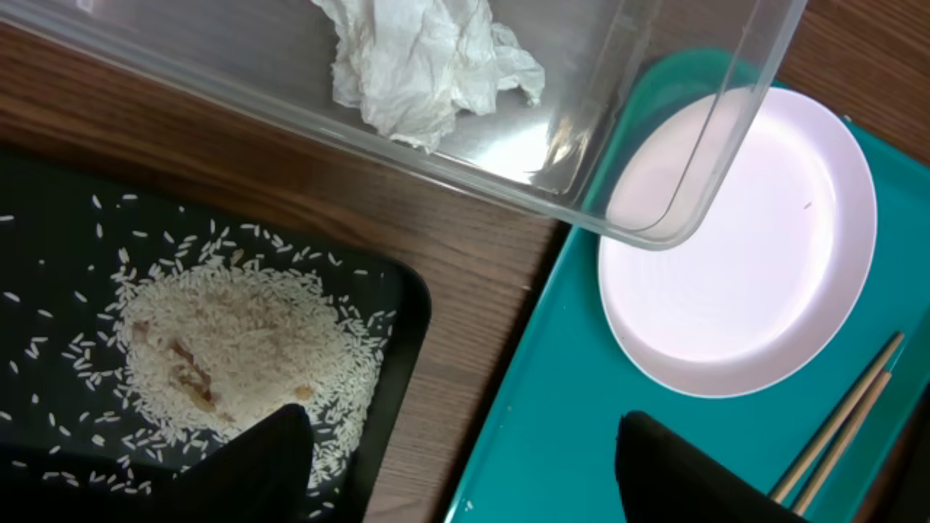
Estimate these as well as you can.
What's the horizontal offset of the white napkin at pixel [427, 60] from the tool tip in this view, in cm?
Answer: It's 1.6cm to the left.
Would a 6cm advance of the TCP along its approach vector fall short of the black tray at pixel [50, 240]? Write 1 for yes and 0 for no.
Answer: 1
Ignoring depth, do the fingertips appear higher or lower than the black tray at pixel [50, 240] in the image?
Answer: The fingertips are lower in the image.
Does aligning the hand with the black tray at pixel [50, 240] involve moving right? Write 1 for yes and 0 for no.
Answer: 0
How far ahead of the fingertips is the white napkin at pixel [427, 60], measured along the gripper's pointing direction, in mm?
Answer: The white napkin at pixel [427, 60]: 155mm.
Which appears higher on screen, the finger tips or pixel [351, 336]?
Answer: Pixel [351, 336] is higher in the photo.
